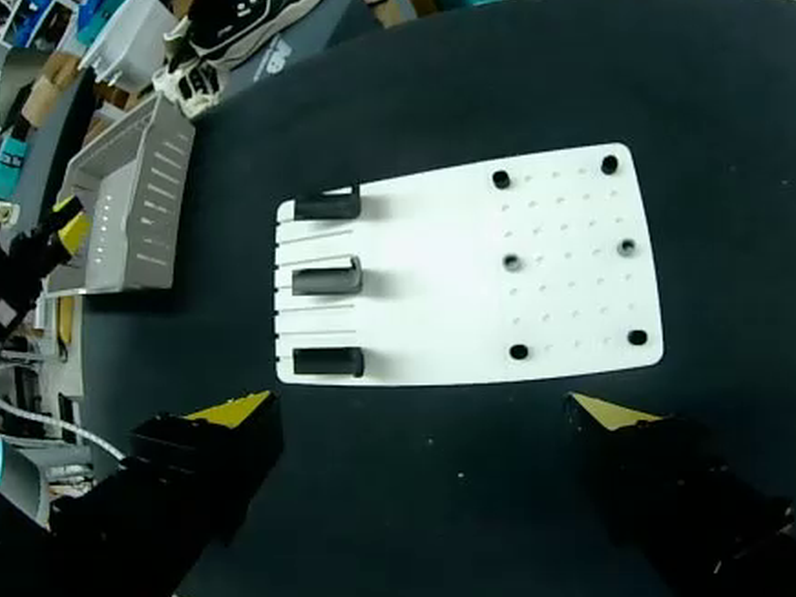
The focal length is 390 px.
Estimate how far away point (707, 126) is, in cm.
23.4
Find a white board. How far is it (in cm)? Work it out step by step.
Position in the image: (440, 311)
Opposite edges: (449, 168), (473, 382)
Size in the image = √((473 - 449)² + (382 - 168)²) = 215 px
True size ≈ 15.8 cm
Distance = focal length · true size / size in the image = 390 · 15.8 / 215 = 28.7 cm
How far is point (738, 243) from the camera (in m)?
0.213
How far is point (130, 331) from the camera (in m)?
0.405
